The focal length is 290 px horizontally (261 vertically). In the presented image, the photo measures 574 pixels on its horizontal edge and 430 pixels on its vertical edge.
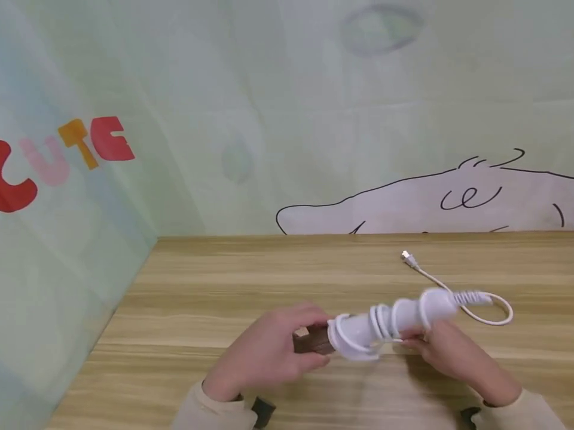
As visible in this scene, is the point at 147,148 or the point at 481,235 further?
the point at 481,235

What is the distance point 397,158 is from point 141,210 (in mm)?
552

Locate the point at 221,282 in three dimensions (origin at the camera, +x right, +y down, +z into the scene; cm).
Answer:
(-13.7, 15.5, 60.4)

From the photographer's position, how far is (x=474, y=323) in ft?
1.681

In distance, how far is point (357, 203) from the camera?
0.646m

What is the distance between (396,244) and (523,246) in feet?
0.853

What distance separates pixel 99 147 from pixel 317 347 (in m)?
0.562

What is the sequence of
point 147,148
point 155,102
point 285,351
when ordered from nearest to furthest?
1. point 285,351
2. point 155,102
3. point 147,148

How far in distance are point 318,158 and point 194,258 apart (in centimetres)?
36.8

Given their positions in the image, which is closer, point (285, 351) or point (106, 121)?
point (285, 351)

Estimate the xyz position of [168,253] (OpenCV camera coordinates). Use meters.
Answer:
(-0.277, 0.101, 0.675)

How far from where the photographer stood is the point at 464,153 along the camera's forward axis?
1.827 ft

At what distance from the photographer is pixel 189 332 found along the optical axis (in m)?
0.524

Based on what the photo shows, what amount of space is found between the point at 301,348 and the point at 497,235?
1.852ft

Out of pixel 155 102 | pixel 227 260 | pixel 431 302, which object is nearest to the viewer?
pixel 431 302

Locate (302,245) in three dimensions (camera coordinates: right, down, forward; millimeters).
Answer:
(35, 78, 668)

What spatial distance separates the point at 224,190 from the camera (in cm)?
63.4

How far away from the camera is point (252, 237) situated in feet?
2.325

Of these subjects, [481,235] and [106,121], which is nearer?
[106,121]

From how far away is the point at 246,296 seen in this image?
0.579 metres

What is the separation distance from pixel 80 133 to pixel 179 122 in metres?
0.175

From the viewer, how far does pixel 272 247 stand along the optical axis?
0.673 meters

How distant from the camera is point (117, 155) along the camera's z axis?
577 millimetres
